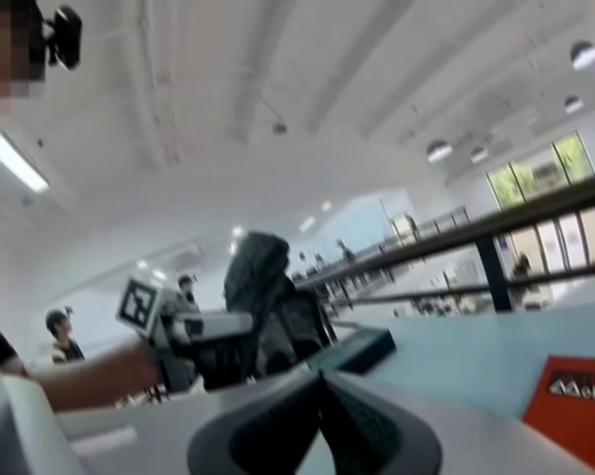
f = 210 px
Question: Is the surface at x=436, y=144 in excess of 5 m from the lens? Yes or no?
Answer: no

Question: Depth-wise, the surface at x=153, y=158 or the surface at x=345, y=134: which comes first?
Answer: the surface at x=153, y=158

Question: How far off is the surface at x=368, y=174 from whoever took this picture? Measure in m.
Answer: 4.62 m

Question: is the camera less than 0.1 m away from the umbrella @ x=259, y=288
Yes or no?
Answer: no

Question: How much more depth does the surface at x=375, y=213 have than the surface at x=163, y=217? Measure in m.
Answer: 2.46 m

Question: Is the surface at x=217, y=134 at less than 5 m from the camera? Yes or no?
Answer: yes

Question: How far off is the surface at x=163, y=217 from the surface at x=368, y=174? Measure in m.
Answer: 4.15 m

